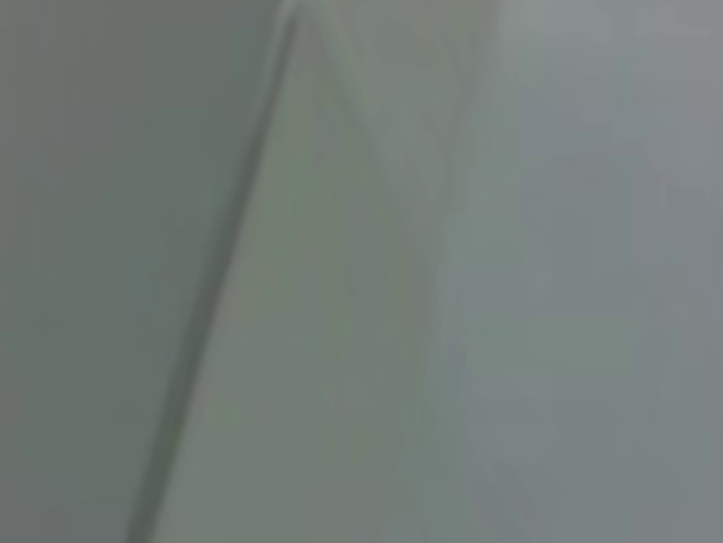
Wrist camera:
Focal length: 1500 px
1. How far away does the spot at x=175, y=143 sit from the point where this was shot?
1409 mm
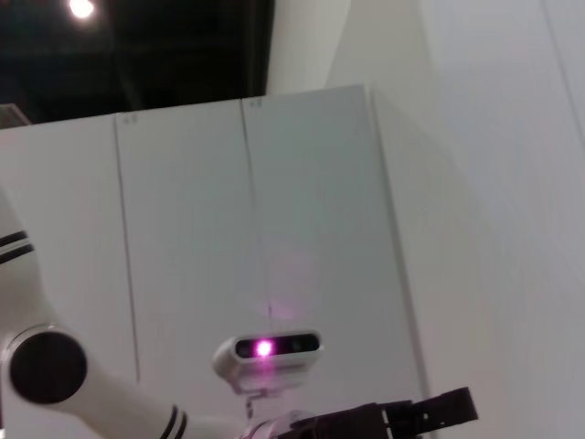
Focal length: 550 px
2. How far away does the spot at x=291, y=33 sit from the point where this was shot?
2741 mm
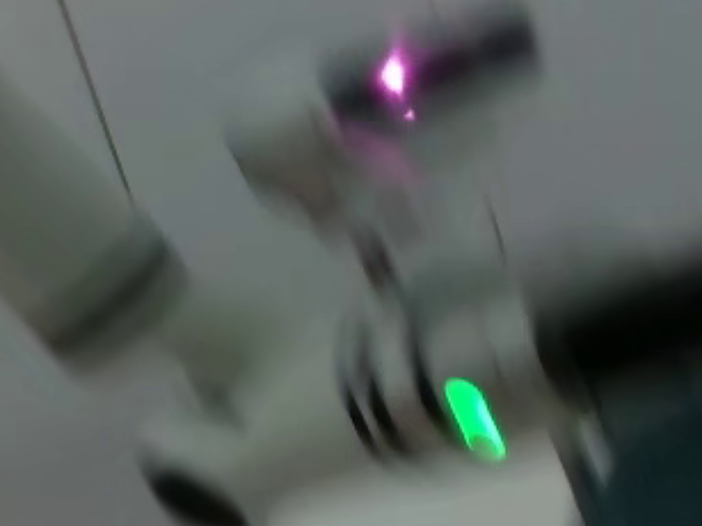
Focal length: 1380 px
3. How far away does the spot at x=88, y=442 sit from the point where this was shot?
1566 mm
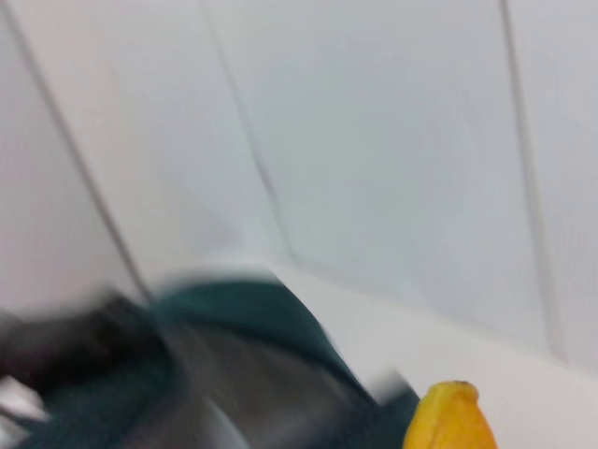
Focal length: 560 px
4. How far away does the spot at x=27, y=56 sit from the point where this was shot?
1176 mm
